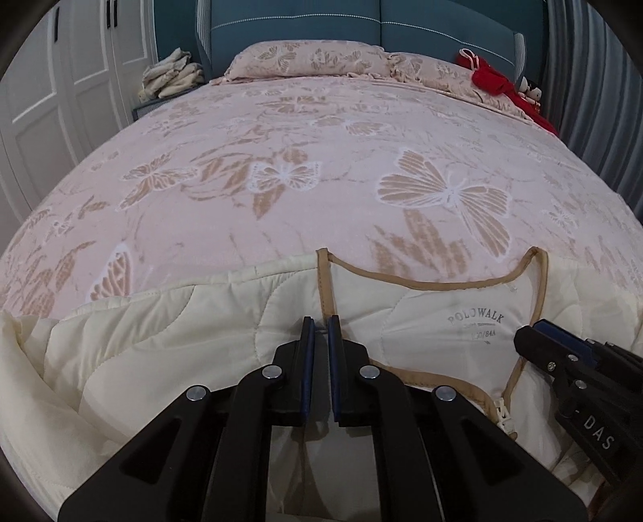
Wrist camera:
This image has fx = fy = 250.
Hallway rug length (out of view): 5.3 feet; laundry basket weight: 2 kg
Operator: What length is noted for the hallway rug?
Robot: 5.3 feet
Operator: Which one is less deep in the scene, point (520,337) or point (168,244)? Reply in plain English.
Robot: Point (520,337) is in front.
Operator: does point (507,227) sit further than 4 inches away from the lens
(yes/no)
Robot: yes
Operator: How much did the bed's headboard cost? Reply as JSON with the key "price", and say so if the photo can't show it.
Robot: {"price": "can't tell from the photo"}
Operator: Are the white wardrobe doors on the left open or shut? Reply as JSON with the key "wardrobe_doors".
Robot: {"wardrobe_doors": "shut"}
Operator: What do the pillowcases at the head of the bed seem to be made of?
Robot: Printed fabric, perhaps cotton
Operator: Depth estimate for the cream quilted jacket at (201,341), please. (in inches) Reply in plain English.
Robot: 4.1 inches.
